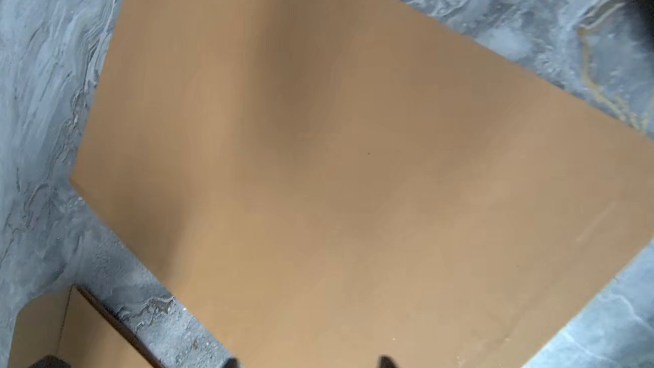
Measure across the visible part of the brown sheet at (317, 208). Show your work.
True size ~ 34.7 cm
Endpoints: (98, 86), (550, 337)
Apparent size = sqrt((550 - 98)**2 + (337 - 86)**2) = 517 px
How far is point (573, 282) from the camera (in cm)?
16.1
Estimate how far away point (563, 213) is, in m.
0.16
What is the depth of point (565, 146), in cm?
15.6
